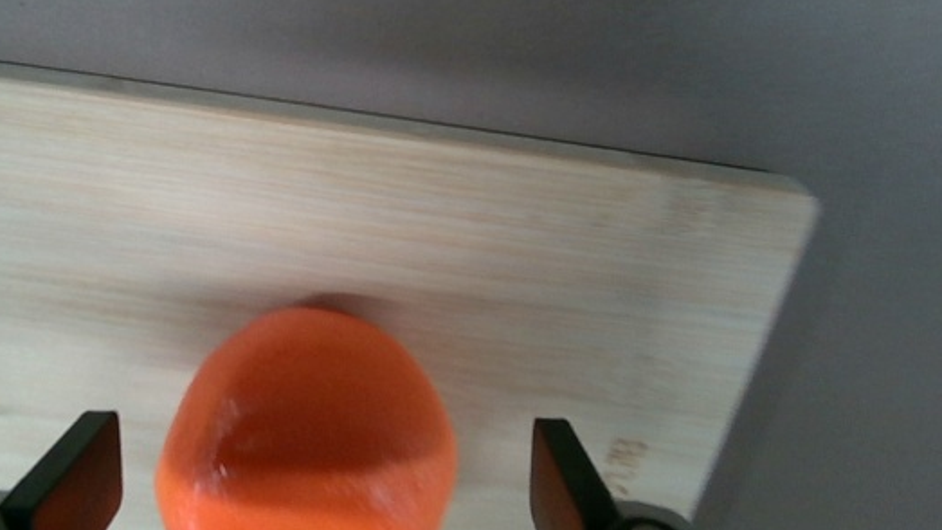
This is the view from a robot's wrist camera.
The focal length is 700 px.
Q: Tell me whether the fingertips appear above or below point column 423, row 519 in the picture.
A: above
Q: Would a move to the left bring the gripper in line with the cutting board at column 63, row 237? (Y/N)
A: Y
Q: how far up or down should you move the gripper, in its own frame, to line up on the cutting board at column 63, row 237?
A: up 0.047 meters
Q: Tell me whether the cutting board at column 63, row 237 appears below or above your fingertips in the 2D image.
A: above
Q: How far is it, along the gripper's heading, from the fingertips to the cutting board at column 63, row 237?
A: 0.032 meters
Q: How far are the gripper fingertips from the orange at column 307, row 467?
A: 0.014 meters
